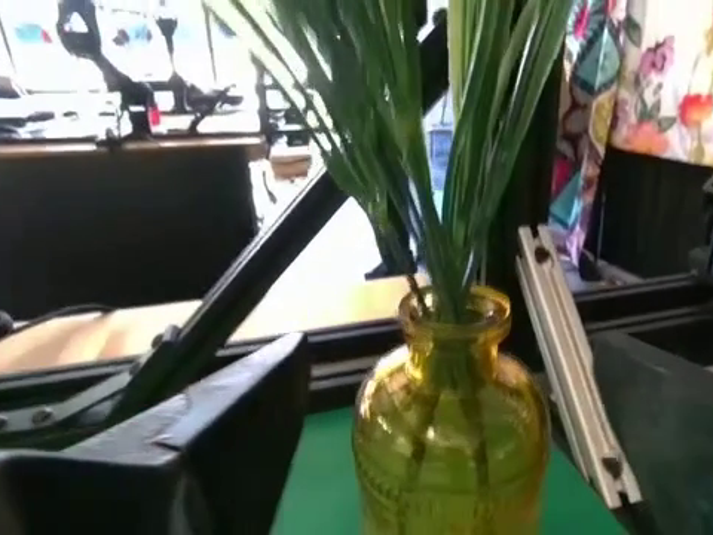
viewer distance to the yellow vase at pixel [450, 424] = 5.4 in
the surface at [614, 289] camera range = 15.2 in
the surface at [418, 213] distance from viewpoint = 5.1 in
